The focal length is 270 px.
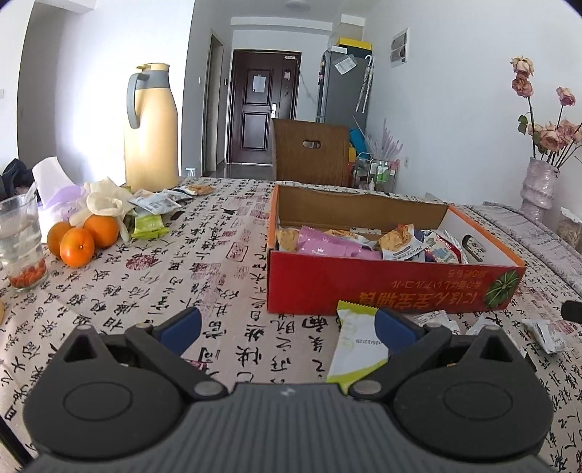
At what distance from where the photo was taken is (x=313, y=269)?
0.24 metres

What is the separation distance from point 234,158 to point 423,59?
12.314ft

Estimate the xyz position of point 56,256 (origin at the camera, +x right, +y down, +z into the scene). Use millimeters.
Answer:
(-334, 20, 285)

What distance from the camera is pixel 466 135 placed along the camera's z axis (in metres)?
1.18

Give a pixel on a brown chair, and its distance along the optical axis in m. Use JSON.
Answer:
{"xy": [311, 153], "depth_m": 1.237}

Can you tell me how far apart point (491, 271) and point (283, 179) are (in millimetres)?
1062

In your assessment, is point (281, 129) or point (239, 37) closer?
point (281, 129)

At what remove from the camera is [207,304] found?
0.871 ft

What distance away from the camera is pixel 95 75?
2024 mm

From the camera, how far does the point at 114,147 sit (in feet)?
8.01

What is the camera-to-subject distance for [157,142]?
538 mm

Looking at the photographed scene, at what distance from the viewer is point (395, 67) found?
78.61 inches

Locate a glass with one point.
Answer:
(20, 244)

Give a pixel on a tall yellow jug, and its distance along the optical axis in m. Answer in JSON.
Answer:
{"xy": [152, 127], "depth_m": 0.516}

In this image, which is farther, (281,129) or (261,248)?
(281,129)

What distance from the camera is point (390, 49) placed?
6.710ft

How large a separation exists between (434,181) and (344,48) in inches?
84.23

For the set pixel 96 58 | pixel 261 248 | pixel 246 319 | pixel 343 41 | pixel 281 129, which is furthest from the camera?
pixel 343 41

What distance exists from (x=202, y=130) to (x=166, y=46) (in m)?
1.30

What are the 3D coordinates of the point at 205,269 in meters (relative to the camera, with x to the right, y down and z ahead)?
(-0.102, 0.033, 0.323)
